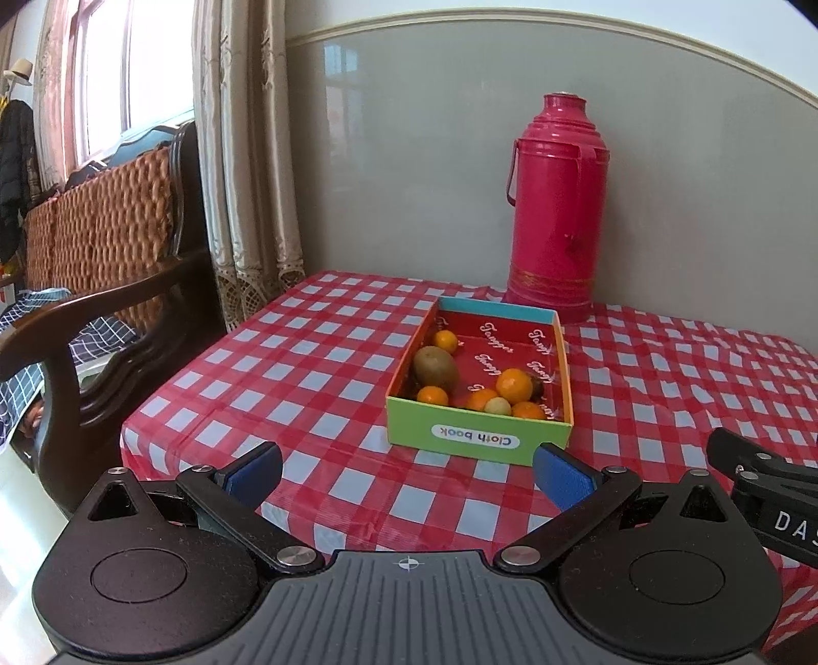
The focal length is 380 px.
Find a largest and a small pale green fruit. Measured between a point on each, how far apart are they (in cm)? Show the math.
Largest: at (514, 385), depth ≈ 37.0 cm
Small pale green fruit: at (497, 407), depth ≈ 34.3 cm
Gap across the image ≈ 2.9 cm
Depth gap = 37.0 − 34.3 = 2.7 cm
Distance = √(gap across the image² + depth gap²) = √(2.9² + 2.7²) = 4.0 cm
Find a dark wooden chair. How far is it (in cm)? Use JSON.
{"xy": [108, 312], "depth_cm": 54.9}
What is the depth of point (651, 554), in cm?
5.3
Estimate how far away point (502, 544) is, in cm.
26.5
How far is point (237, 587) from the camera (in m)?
0.05
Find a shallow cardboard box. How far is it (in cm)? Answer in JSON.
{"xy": [478, 438], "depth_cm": 32.7}
